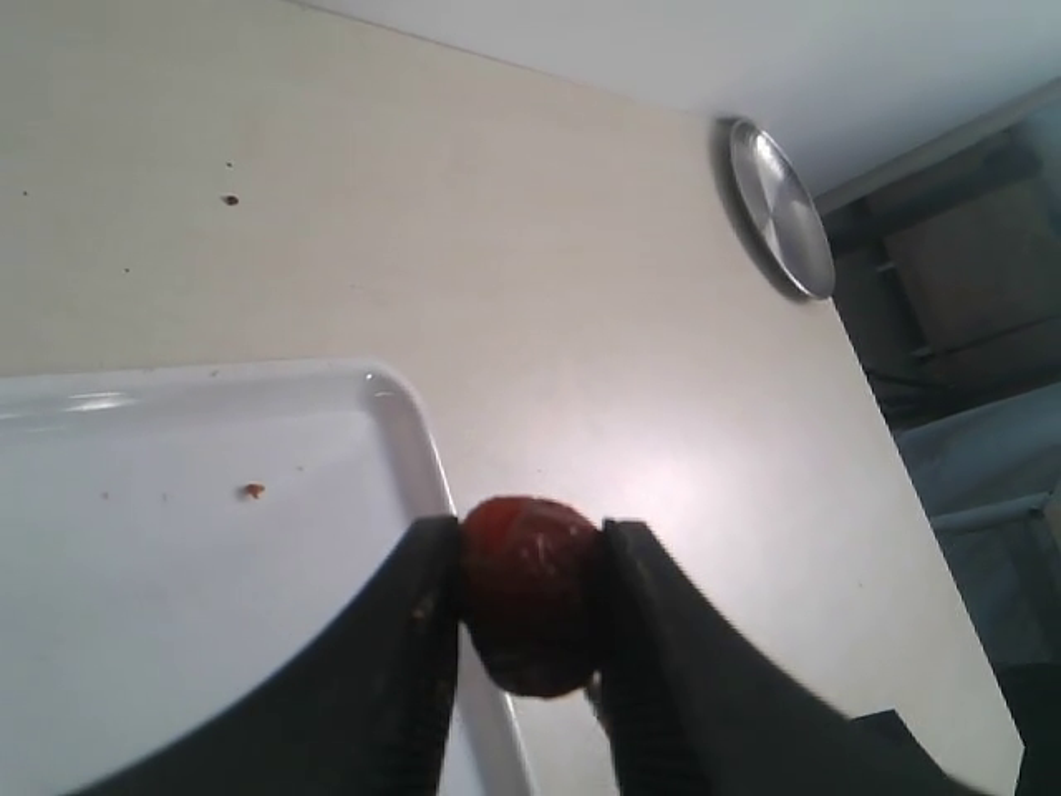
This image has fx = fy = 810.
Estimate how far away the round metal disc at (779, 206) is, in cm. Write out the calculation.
True size ~ 19.7 cm
Opposite edges: (743, 120), (817, 298)
Size in pixels = sqrt((817 - 743)**2 + (298 - 120)**2) = 193 px
Depth = focal length * true size / size in pixels = 810 * 19.7 / 193 = 82.7 cm
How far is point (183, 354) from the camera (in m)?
0.284
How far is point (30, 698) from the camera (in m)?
0.215
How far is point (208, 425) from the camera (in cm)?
28.1
